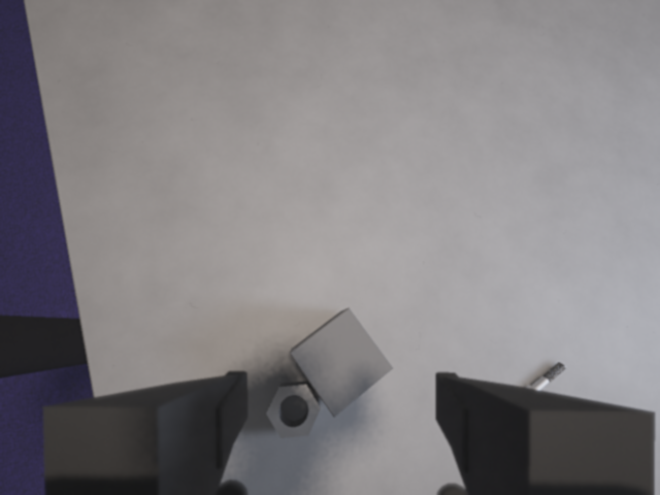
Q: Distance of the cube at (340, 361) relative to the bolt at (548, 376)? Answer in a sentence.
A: In the real scene, the bolt at (548, 376) and the cube at (340, 361) are separated by 20.5 cm, point to point.
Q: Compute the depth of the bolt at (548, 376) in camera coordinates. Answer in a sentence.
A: The bolt at (548, 376) is at a depth of 30.5 cm.
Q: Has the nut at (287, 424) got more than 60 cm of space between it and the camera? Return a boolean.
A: false
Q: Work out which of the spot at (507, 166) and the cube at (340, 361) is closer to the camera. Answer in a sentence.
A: Between the cube at (340, 361) and the spot at (507, 166), the nearer to the camera turns out to be the cube at (340, 361).
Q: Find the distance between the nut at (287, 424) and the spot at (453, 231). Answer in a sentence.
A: Going straight from the nut at (287, 424) to the spot at (453, 231) covers 24.0 cm.
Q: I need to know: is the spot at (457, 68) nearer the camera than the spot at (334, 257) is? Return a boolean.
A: false
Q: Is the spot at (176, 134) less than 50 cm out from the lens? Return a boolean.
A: true
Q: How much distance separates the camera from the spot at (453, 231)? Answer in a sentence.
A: The camera depth at the spot at (453, 231) is 34.1 cm.
